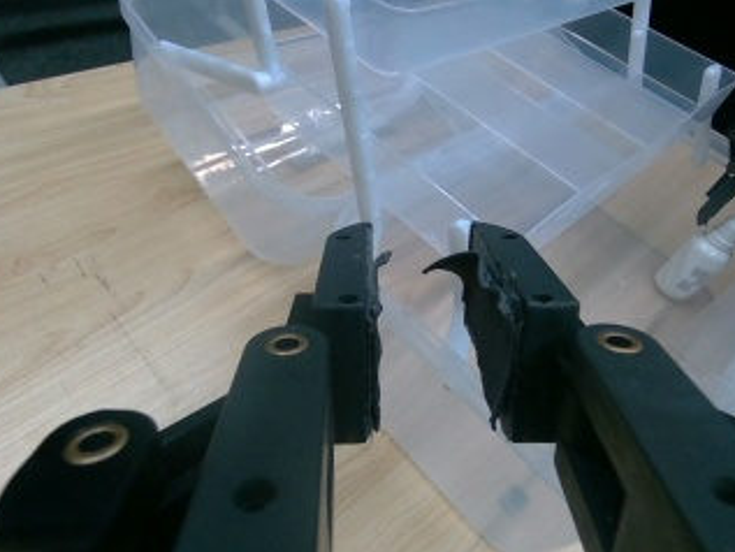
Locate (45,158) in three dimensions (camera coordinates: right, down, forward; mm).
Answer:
(-237, -86, 374)

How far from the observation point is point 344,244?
0.346 ft

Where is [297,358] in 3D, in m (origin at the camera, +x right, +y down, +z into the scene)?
(-0.010, 0.012, 0.072)

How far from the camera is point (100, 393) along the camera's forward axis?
0.895ft

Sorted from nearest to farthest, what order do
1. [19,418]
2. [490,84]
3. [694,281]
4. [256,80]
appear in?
[256,80]
[19,418]
[490,84]
[694,281]

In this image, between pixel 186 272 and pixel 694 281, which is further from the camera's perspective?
pixel 694 281

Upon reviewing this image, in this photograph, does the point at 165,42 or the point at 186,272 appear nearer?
the point at 165,42

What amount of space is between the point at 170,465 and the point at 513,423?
0.180ft

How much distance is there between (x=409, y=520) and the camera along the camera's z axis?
259 mm

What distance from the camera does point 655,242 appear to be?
0.443 meters

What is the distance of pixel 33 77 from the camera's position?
57.11 inches

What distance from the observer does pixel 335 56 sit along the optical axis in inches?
7.57

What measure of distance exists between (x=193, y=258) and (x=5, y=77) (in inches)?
59.44

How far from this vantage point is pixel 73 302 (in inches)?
11.97

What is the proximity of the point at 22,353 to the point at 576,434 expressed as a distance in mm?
301

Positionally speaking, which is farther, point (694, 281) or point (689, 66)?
point (694, 281)

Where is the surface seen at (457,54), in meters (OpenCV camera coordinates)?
(0.038, -0.092, 0.208)

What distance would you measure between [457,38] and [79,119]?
0.339 m

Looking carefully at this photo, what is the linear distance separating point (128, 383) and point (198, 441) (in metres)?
0.238

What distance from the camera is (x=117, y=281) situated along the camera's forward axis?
1.045 feet

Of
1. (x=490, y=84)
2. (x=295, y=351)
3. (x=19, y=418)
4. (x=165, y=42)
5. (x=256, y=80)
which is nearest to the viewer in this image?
(x=295, y=351)

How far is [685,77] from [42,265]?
44.7 centimetres

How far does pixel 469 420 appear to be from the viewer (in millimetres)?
300
